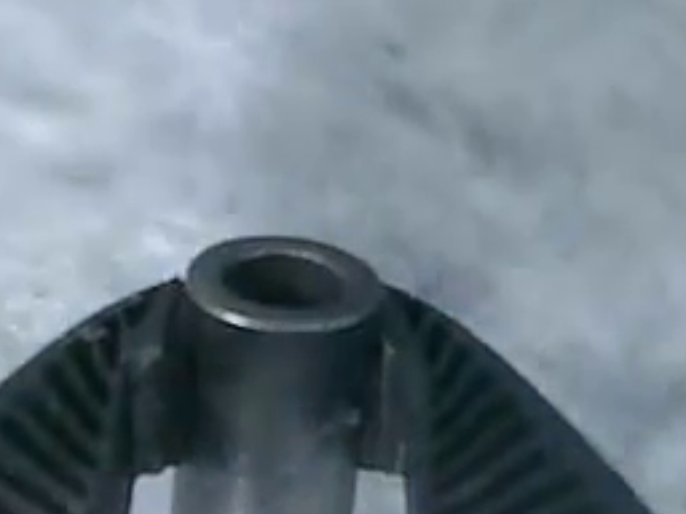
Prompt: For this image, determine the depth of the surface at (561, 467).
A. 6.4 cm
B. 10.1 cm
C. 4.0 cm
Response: B

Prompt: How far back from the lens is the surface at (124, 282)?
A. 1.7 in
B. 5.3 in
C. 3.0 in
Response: B

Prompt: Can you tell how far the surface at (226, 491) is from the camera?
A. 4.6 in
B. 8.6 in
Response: A

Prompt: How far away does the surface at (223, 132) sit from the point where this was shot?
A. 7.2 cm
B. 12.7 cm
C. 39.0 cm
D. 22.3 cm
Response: B

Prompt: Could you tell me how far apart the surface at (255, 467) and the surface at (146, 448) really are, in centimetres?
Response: 1.1 cm

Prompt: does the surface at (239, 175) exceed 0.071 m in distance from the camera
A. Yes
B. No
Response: A

